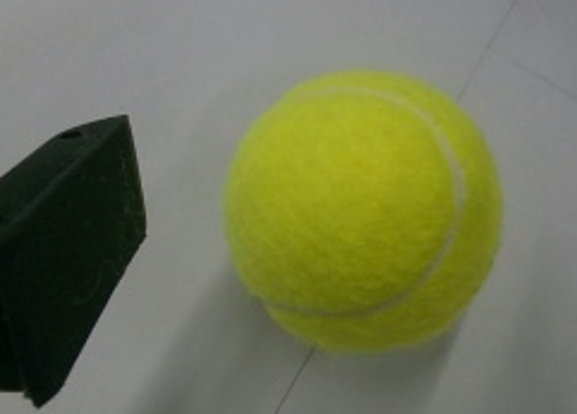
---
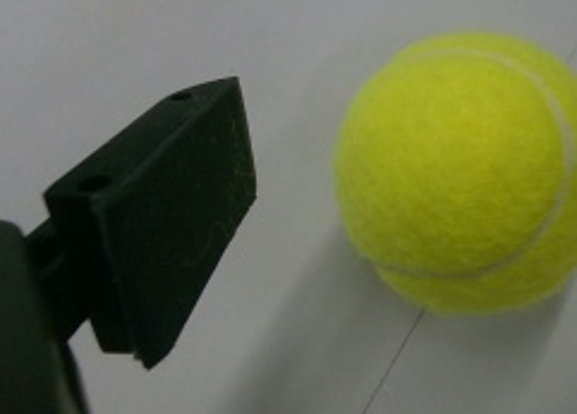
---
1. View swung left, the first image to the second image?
yes
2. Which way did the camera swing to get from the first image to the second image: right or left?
left
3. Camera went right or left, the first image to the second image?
left
